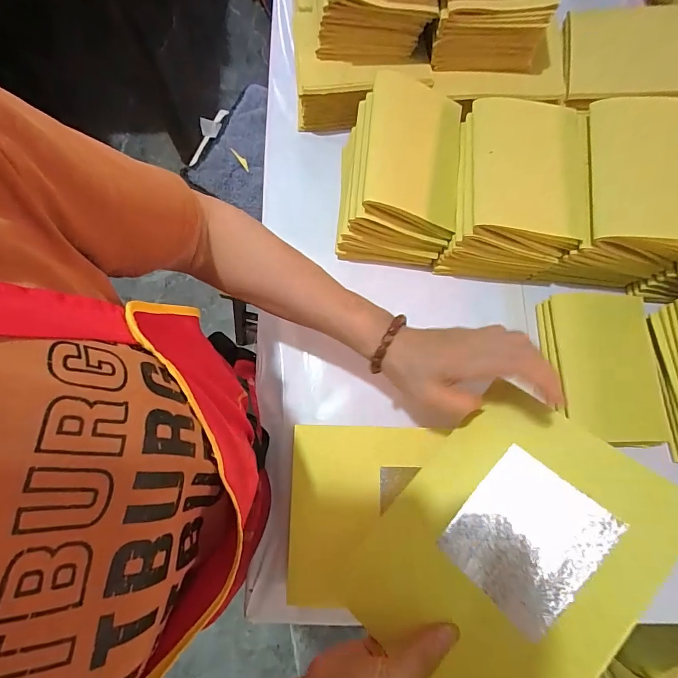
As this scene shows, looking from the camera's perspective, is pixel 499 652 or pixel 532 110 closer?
pixel 499 652

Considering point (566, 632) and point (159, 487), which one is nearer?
point (159, 487)

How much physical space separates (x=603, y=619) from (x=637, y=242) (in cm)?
33.0

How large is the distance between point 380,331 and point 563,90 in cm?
41.9

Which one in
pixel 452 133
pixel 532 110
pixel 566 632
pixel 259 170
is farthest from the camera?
pixel 259 170

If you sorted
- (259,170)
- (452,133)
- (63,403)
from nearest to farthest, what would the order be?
1. (63,403)
2. (452,133)
3. (259,170)

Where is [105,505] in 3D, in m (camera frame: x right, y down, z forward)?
(-0.095, 0.068, 0.160)

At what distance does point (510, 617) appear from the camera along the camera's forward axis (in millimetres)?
271

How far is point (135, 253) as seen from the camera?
265 millimetres

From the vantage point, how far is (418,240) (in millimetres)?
441

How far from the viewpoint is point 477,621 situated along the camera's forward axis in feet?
0.909

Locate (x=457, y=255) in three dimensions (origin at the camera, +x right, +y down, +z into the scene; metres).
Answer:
(0.134, -0.095, 0.443)

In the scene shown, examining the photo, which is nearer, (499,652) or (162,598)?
(162,598)

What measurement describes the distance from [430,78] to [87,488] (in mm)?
540

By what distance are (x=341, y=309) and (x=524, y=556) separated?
0.229 metres

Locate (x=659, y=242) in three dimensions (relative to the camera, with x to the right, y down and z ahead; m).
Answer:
(0.311, -0.094, 0.380)

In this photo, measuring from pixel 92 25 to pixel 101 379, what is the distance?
1.993 m

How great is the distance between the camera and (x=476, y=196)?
0.512m

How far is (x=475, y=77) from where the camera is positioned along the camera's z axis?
1.584 ft

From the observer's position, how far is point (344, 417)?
444mm

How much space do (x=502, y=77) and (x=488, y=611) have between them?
57.0 cm

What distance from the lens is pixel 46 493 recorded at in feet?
0.483

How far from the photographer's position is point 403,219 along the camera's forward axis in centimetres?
41.2
